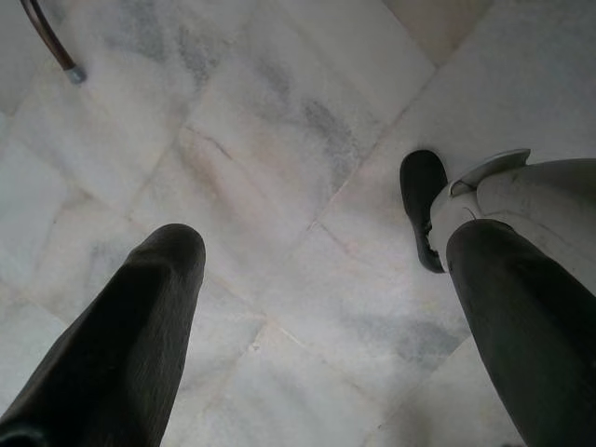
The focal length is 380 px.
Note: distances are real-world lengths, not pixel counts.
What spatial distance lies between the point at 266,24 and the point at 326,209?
30.3 cm

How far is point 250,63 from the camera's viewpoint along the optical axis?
23.31 inches

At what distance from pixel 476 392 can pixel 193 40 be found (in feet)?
2.418

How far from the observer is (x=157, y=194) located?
0.638 metres

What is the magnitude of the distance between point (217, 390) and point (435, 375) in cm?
38.2

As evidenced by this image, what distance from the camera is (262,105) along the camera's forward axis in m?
0.597

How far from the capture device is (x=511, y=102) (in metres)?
0.549

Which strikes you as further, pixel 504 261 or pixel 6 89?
pixel 6 89

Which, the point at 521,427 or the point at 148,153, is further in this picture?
the point at 148,153

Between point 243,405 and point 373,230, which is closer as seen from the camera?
point 373,230

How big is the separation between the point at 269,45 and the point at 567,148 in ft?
1.552

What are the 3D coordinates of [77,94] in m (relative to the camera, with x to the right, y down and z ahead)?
(-0.378, -0.219, 0.633)

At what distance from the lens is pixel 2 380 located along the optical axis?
73.8cm

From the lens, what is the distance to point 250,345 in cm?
65.7

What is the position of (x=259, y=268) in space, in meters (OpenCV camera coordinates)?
(-0.070, 0.076, 0.634)

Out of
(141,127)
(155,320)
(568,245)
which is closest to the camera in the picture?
(155,320)

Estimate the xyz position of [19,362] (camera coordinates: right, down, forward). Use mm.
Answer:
(-548, 271, 728)

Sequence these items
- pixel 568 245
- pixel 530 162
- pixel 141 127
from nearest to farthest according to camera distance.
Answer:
pixel 568 245 < pixel 530 162 < pixel 141 127

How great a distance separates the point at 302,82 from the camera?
58.5 cm

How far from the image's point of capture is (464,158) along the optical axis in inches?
22.45

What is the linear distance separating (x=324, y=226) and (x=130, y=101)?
38.3 centimetres

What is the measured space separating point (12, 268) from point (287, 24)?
0.663 m

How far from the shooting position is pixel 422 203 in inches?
21.20
